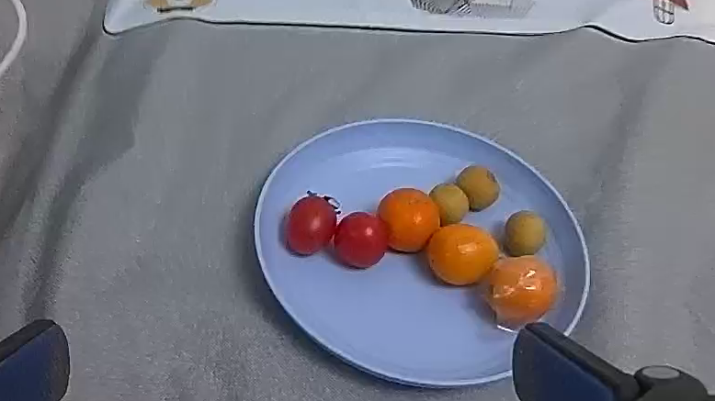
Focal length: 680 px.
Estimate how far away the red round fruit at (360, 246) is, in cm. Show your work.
True size ≈ 3.2 cm
Endpoints: (360, 212), (360, 268)
Size in pixels = 268 - 212 = 56 px
Distance from the camera = focal length * true size / size in pixels = 680 * 3.2 / 56 = 38.9 cm
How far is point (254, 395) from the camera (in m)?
0.329
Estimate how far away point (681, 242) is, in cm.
41.2
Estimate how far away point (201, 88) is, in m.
0.501
